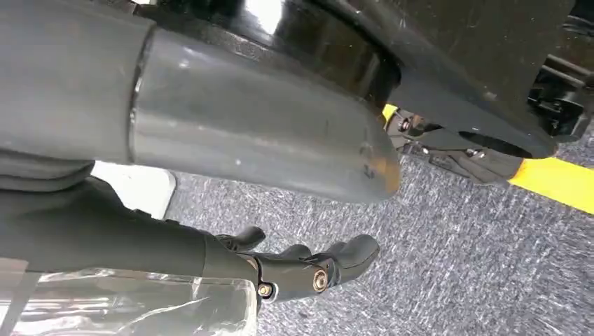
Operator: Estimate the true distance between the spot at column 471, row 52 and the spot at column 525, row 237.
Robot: It comes to 511 mm.
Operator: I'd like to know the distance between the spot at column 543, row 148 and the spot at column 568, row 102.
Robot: Straight line: 29 mm.
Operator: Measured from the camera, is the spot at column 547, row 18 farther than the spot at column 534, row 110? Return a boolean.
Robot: false
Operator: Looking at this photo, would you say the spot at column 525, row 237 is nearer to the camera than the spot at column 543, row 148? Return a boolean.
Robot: false
